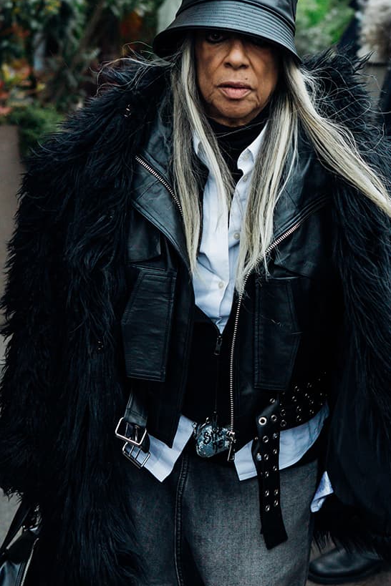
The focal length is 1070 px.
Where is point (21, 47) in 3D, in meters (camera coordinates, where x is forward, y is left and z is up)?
(6.67, 1.06, 1.50)

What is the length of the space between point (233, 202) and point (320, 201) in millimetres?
181

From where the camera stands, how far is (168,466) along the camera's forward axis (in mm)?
2233

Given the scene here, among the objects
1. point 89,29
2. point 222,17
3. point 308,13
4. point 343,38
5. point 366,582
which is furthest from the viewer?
point 308,13

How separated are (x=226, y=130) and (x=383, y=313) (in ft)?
1.68

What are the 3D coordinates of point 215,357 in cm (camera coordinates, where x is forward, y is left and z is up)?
(220, -4, -13)

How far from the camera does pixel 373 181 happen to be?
219 centimetres

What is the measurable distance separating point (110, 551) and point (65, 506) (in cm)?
14

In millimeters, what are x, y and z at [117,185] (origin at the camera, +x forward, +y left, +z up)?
(2206, 158, 219)

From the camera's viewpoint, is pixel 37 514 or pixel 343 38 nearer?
pixel 37 514

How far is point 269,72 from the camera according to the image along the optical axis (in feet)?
7.33

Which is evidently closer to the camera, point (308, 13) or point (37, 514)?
point (37, 514)

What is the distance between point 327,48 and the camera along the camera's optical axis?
2394 mm

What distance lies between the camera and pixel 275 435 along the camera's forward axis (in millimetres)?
2205

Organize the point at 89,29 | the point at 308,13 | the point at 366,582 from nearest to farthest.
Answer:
the point at 366,582 → the point at 89,29 → the point at 308,13

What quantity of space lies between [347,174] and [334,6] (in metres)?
10.0

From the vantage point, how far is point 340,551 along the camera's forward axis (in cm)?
394

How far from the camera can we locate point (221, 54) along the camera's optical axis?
7.22 ft

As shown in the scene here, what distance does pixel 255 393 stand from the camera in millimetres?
2197

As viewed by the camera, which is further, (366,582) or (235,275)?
(366,582)

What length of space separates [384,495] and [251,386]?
15.1 inches

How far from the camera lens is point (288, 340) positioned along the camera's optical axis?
2.17m

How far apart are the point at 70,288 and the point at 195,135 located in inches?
16.1
